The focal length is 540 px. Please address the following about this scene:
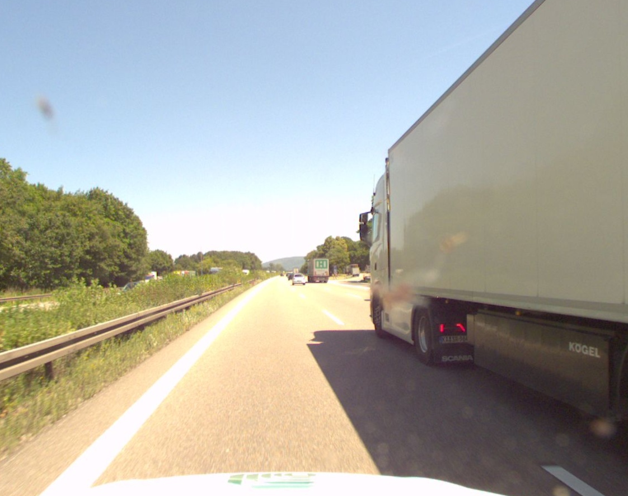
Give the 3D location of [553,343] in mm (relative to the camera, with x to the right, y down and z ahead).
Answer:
(2157, 866, 5134)

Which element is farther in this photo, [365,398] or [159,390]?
[159,390]

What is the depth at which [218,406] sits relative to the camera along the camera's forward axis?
6.11m

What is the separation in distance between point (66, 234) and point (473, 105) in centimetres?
6621

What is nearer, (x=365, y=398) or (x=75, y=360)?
(x=365, y=398)

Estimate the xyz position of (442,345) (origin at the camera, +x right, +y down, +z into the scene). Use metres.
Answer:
(1.92, 1.47, 8.40)

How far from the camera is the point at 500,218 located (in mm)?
6085

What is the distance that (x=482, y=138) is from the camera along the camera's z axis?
658 centimetres

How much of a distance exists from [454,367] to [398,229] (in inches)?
148

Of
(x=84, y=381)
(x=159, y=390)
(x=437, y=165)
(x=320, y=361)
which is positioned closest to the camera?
(x=159, y=390)

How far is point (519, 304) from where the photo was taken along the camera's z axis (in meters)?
5.71

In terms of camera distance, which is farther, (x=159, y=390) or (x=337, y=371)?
(x=337, y=371)

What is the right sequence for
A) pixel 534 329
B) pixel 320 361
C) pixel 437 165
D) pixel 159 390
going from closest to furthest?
pixel 534 329
pixel 159 390
pixel 437 165
pixel 320 361

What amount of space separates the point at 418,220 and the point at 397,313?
2.38m

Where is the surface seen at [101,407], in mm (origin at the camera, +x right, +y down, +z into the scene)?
(-2443, 1804, 5960)

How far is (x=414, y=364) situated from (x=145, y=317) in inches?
266

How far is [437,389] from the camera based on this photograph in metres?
7.10

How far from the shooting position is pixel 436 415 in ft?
19.3

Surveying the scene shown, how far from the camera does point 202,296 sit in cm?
2348

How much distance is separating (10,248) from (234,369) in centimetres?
5145

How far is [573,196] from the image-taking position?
15.4 ft

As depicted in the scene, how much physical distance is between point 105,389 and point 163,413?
5.35 feet

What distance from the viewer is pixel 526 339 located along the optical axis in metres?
5.62
